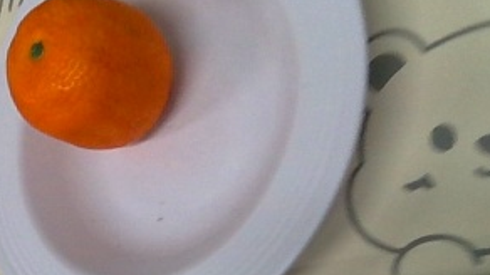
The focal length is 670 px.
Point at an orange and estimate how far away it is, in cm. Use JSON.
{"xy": [89, 64], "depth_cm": 29.3}
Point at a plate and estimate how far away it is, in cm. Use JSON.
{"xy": [141, 245], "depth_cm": 33.2}
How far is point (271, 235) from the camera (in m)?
0.263
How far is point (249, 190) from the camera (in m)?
0.293
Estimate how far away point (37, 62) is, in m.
0.302
